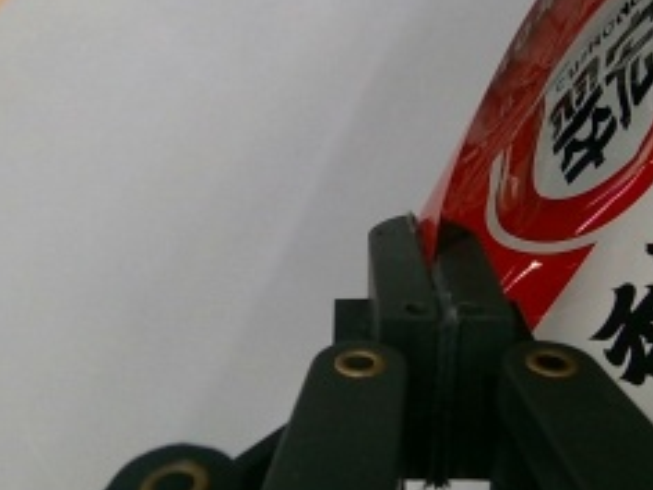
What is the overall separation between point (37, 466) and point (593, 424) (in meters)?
0.198

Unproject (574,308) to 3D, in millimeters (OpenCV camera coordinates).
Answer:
(67, 17, 159)

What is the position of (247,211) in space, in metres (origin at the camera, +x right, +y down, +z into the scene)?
(-0.029, -0.012, 0.225)

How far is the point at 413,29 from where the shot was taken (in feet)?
0.787

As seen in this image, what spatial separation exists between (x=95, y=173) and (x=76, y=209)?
17 mm

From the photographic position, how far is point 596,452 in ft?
0.195

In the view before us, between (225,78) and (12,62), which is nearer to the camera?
(225,78)

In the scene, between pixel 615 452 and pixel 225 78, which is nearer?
pixel 615 452

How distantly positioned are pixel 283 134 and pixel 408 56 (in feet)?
0.190

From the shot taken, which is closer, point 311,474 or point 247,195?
point 311,474

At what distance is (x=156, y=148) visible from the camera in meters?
0.252

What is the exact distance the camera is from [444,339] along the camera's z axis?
3.34 inches

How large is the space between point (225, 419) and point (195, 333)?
3.3 cm

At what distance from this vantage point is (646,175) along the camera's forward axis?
16.3cm

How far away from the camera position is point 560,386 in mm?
71

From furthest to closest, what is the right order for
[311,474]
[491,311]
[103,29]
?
[103,29] > [491,311] > [311,474]

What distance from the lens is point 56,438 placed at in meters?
0.208

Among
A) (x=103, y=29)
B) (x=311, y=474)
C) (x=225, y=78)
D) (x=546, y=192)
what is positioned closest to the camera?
(x=311, y=474)

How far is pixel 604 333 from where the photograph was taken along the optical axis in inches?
6.06

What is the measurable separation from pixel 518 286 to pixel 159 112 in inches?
6.78

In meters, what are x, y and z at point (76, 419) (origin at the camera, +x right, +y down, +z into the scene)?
(-0.085, 0.059, 0.209)

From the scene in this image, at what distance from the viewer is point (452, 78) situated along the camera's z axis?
8.82 inches

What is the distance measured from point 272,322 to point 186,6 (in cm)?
16.9
